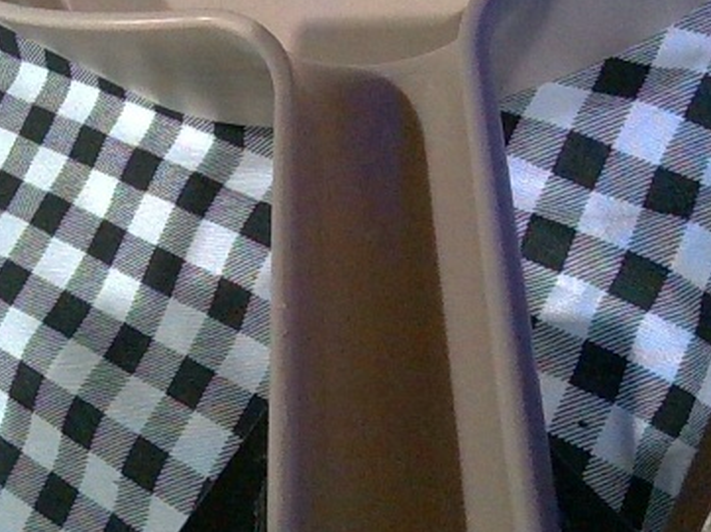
Query: What's the camera depth reading for the spot at (543, 228)?
Result: Approx. 16.5 centimetres.
Query: Does the gap between the lens and the spot at (91, 275) exceed 9 centimetres?
Result: Yes.
Query: Check if the spot at (509, 269) is closer to camera than the spot at (309, 16).
Result: Yes.
Query: Tell me which of the spot at (523, 497) and the spot at (346, 32) sits nearer to the lens.
Result: The spot at (523, 497).
Query: Give me the range from the camera to the spot at (454, 485).
Result: Approx. 8.8 centimetres.
